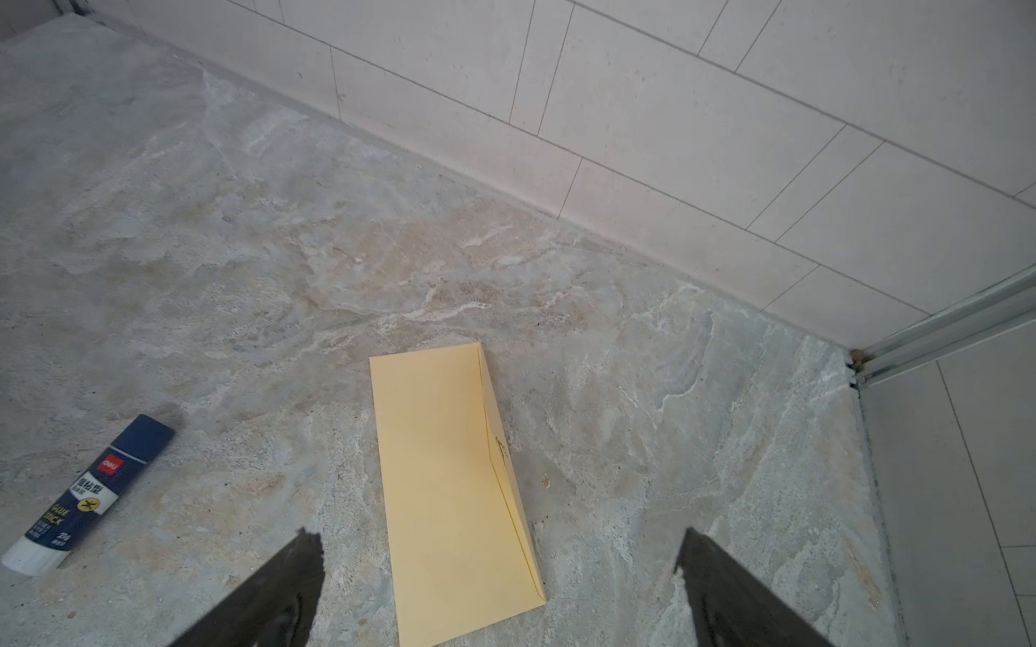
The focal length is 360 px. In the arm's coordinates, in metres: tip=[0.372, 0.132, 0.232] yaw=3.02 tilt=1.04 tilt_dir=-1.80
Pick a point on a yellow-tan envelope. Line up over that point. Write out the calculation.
Yellow-tan envelope: at (449, 494)
Spot straight below the gripper: (443, 584)
Error right in the picture ≈ 0.000 m
Error up in the picture ≈ 0.060 m
Picture right, in the arm's axes = (cos(yaw), sin(yaw)) = (cos(3.02), sin(3.02)) = (-0.993, 0.121)
Picture up, in the arm's axes = (-sin(yaw), cos(yaw)) = (-0.121, -0.993)
Move = error right × picture right + error up × picture up = 0.000 × (-0.993, 0.121) + 0.060 × (-0.121, -0.993) = (-0.007, -0.060) m
Goal = tip + move = (0.372, 0.132) + (-0.007, -0.060) = (0.365, 0.072) m
Length of the move = √((-0.007)² + (-0.060)²) = 0.060 m
Already lined up (within 0.02 m)? 0.060 ≥ 0.02, so no
